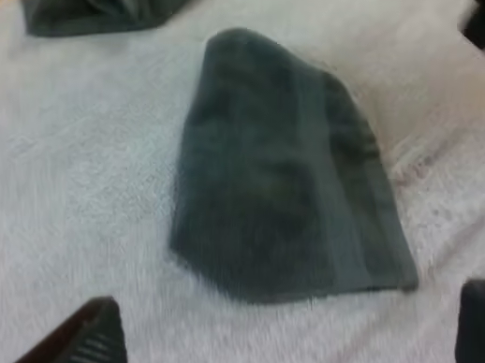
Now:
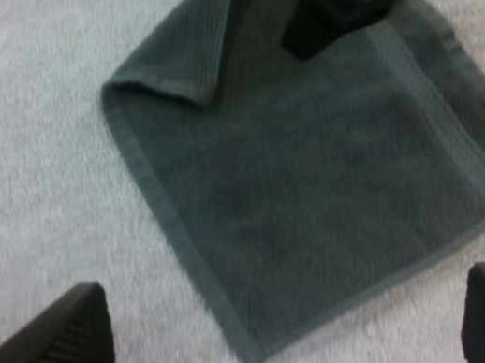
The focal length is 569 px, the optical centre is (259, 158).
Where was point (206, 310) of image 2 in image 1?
out of view
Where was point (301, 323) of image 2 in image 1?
out of view
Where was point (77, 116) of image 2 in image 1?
[15, 315]
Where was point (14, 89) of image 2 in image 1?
out of view
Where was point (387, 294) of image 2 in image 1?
out of view
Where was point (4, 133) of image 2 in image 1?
out of view
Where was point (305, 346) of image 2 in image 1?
out of view
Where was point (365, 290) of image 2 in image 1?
out of view
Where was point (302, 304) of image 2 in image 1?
out of view
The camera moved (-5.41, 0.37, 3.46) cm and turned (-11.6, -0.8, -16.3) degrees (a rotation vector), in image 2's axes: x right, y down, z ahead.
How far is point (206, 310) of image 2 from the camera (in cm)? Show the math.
In image 1: out of view, so can't triangulate
Depth by eye ≈ 32.4 cm
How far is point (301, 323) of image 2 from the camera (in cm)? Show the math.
In image 1: out of view, so can't triangulate
Depth by eye ≈ 33.0 cm
